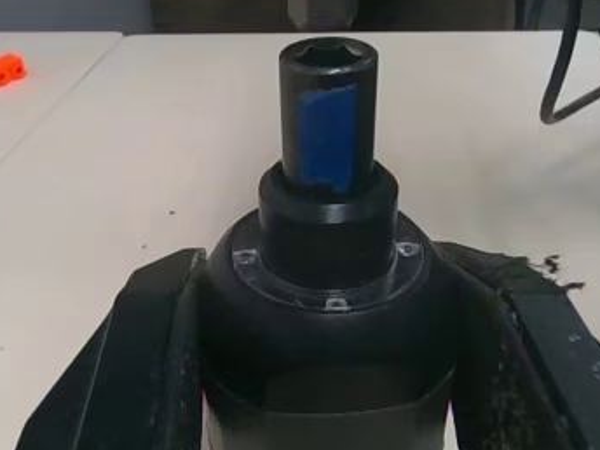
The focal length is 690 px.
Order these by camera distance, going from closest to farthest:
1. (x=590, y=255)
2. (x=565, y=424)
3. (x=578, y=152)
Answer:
(x=565, y=424) → (x=590, y=255) → (x=578, y=152)

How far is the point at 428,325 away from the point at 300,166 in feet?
0.077

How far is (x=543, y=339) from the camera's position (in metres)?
0.070

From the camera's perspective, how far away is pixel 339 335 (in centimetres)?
7.7

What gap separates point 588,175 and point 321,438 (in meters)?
0.367

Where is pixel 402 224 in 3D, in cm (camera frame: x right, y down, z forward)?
(1.3, 0.0, 9.0)

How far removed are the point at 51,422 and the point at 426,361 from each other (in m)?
0.041

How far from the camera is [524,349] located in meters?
0.071

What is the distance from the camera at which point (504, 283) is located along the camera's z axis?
3.16 inches

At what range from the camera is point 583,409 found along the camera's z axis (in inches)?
2.50

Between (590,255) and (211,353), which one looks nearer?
(211,353)

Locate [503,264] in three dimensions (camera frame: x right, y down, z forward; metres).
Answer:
(0.024, 0.005, 0.085)

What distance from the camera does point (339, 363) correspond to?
3.03 inches

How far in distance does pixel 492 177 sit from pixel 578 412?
35.5cm

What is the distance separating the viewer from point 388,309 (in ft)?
0.258

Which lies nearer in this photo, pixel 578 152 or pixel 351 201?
pixel 351 201

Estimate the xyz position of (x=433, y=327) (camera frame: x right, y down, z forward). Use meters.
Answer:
(0.015, 0.012, 0.081)

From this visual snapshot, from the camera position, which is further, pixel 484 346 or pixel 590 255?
pixel 590 255

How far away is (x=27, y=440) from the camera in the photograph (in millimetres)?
63

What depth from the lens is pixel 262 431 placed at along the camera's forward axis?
3.26 inches

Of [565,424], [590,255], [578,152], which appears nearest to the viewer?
[565,424]

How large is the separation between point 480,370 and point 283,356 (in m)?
0.023

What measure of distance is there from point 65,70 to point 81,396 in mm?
527
